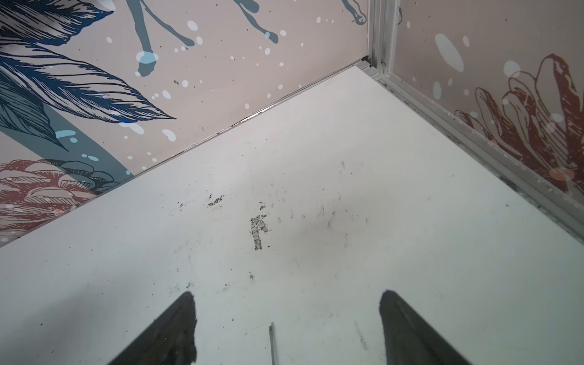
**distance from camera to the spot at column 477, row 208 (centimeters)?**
24.2 cm.

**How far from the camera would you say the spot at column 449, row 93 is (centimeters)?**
35.4 cm.

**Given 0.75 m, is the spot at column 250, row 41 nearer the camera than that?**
Yes.

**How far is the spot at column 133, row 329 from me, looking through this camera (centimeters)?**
26.5 cm.

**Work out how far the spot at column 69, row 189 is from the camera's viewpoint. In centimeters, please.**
42.9 cm.

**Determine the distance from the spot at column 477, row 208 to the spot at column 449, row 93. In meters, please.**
0.206 m.

